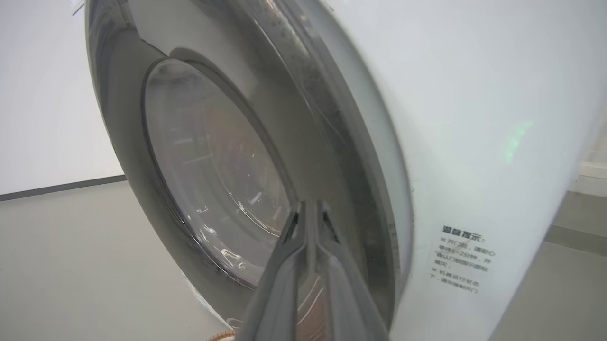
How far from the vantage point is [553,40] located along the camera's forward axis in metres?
0.090

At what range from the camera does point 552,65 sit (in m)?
0.093

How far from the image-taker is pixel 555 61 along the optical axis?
9.2 cm

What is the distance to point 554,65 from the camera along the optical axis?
3.64 inches
